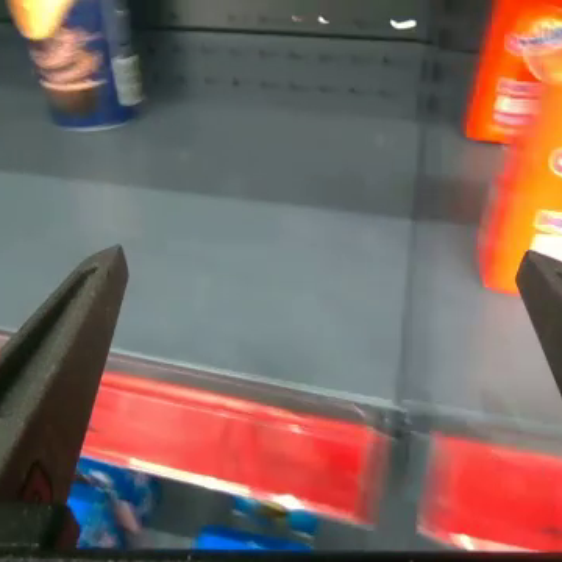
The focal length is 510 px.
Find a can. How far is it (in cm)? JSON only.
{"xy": [75, 30], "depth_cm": 35.6}
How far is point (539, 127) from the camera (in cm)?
19.5
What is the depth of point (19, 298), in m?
0.244
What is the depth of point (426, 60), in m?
0.388
